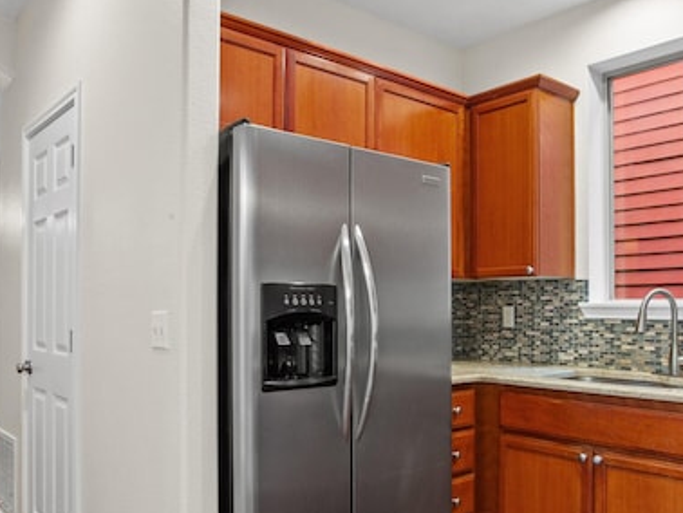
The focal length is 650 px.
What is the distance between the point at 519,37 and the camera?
360cm

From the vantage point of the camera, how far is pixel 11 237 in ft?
11.7

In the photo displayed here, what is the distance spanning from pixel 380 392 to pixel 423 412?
24cm

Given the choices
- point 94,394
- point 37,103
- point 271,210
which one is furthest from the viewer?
point 37,103

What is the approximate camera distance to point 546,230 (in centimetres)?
313

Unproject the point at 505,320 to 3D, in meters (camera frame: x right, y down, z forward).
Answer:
(0.90, 0.36, 3.52)

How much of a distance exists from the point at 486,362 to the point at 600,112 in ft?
4.69

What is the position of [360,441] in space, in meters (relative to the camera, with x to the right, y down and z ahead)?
(0.06, 0.62, 2.13)

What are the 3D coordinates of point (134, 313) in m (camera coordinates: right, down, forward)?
(-0.68, 0.19, 2.18)

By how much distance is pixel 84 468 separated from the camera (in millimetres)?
2541

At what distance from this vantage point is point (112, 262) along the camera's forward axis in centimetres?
235

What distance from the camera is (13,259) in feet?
11.5

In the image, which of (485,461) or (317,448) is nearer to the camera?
(317,448)

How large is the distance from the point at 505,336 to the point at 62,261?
2.23m

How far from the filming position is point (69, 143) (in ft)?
9.24

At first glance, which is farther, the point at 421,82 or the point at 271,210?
the point at 421,82

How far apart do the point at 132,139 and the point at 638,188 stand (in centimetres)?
235

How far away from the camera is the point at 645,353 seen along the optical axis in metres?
2.89

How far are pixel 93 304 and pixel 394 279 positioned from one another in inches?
45.4

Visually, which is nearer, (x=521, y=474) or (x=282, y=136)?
(x=282, y=136)

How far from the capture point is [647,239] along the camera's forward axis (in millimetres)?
3115

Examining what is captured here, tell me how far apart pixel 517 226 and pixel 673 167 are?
0.78 metres

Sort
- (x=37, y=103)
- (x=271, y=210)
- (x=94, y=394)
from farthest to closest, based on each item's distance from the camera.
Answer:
1. (x=37, y=103)
2. (x=94, y=394)
3. (x=271, y=210)
